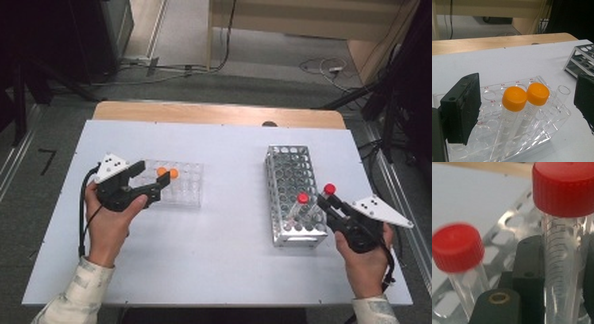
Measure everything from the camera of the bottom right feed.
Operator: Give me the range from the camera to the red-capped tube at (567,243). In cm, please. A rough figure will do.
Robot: About 7 cm.
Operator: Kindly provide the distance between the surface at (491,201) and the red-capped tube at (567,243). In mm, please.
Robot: About 336 mm.
